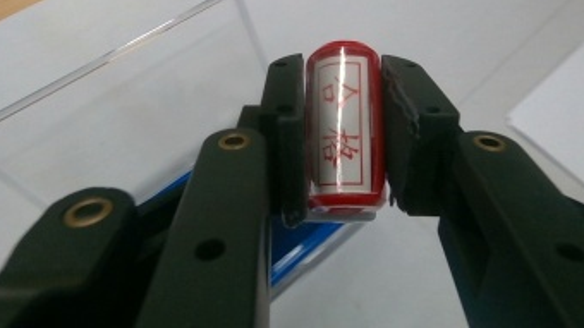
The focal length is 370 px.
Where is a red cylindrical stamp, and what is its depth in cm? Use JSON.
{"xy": [344, 139], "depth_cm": 10.1}
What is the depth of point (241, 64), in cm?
28.2
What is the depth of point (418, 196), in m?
0.090
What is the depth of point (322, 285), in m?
0.208
